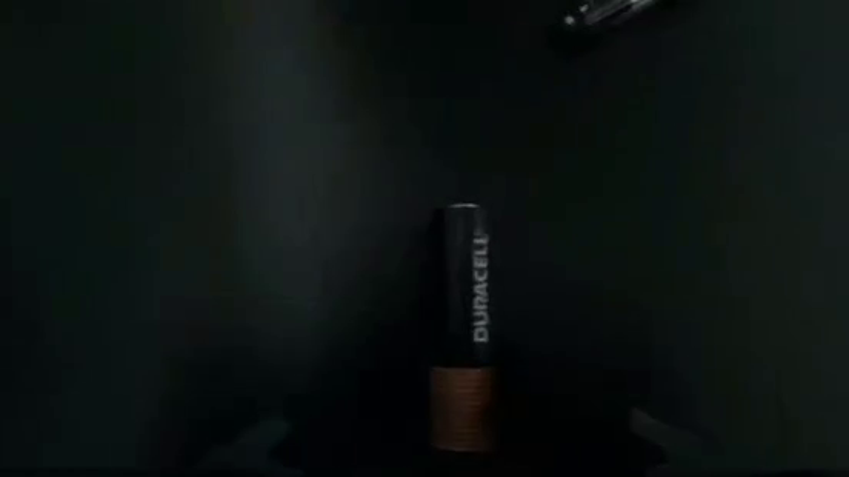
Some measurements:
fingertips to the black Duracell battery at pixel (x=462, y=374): 0.016 metres.
